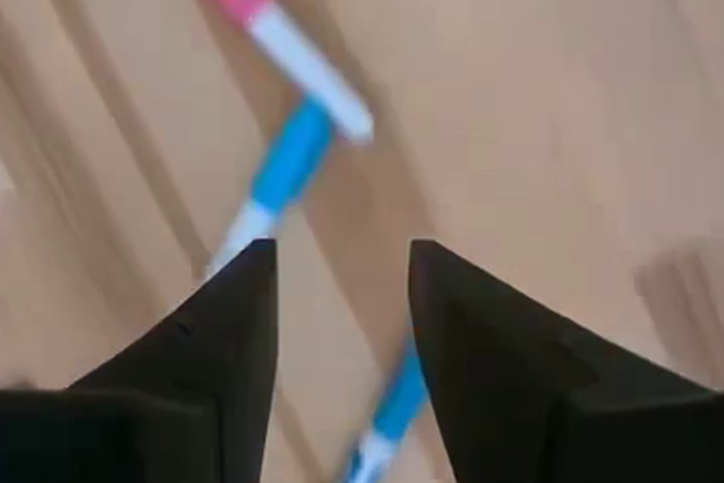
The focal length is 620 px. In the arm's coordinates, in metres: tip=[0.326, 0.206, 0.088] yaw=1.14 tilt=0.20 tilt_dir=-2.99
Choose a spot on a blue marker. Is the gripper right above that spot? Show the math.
Blue marker: at (306, 138)
Going straight down, the gripper lands at: (352, 153)
Gap right in the picture ≈ -0.014 m
Gap up in the picture ≈ 0.007 m
Picture right, in the arm's axes = (cos(yaw), sin(yaw)) = (cos(1.14), sin(1.14)) = (0.418, 0.909)
Picture up, in the arm's axes = (-sin(yaw), cos(yaw)) = (-0.909, 0.418)
Move = gap right * picture right + gap up * picture up = -0.014 * (0.418, 0.909) + 0.007 * (-0.909, 0.418) = (-0.012, -0.010) m
Target = tip + move = (0.326, 0.206) + (-0.012, -0.010) = (0.314, 0.196) m
Distance to move = sqrt((-0.012)^2 + (-0.010)^2) = 0.016 m
Lined up (within 0.02 m)? 0.016 < 0.02, so yes
